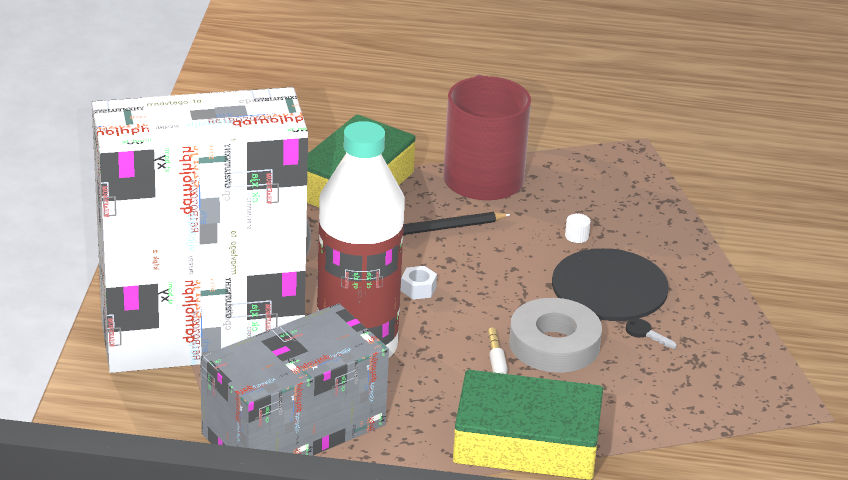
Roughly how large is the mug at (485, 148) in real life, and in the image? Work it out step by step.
Actual size ≈ 10.8 cm
Edge pixels: (481, 199), (491, 76)
Size in pixels = √((491 − 481)² + (199 − 76)²) = 123 px
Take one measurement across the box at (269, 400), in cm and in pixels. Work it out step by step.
Actual size ≈ 14.7 cm
Edge pixels: (201, 427), (388, 355)
Size in pixels = √((388 − 201)² + (427 − 355)²) = 200 px
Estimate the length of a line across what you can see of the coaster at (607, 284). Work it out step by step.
Actual size ≈ 9.4 cm
Edge pixels: (552, 284), (667, 284)
Size in pixels = 667 − 552 = 115 px
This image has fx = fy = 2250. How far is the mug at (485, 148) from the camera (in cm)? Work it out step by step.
Distance = focal length × actual size ÷ size in pixels = 2250 × 10.8 ÷ 123 = 197.6 cm
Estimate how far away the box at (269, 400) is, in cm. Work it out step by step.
Distance = focal length × actual size ÷ size in pixels = 2250 × 14.7 ÷ 200 = 165.4 cm
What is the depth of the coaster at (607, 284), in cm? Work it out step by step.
Distance = focal length × actual size ÷ size in pixels = 2250 × 9.4 ÷ 115 = 183.9 cm
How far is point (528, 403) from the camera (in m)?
1.644
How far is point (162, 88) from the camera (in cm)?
355.1
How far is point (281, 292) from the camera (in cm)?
170.0
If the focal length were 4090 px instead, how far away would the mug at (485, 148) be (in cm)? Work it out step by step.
Distance = focal length × actual size ÷ size in pixels = 4090 × 10.8 ÷ 123 = 359.1 cm
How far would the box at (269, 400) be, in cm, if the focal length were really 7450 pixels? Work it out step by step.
Distance = focal length × actual size ÷ size in pixels = 7450 × 14.7 ÷ 200 = 547.6 cm
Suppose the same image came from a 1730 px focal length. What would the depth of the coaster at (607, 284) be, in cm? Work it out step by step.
Distance = focal length × actual size ÷ size in pixels = 1730 × 9.4 ÷ 115 = 141.4 cm
